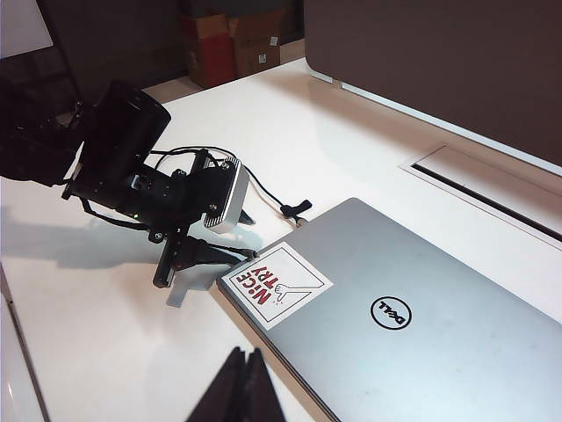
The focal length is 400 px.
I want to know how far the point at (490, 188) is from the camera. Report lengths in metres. 0.591 metres.
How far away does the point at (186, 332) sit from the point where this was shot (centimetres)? 42.1 centimetres.
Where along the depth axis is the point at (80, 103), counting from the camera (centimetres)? 36.8 centimetres.
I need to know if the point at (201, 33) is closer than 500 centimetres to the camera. Yes.
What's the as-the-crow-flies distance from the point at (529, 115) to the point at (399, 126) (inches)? 8.5 inches.
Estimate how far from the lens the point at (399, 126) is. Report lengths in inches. 29.5 inches.
